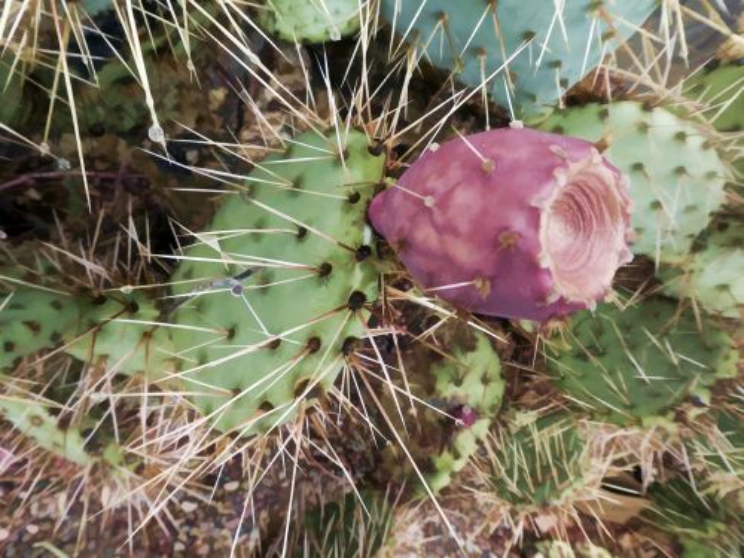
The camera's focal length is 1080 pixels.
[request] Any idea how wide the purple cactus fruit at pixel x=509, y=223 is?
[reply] In reality, the purple cactus fruit at pixel x=509, y=223 is 47 millimeters wide.
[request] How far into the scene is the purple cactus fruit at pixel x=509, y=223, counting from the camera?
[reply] The camera is separated from the purple cactus fruit at pixel x=509, y=223 by 260 millimeters.
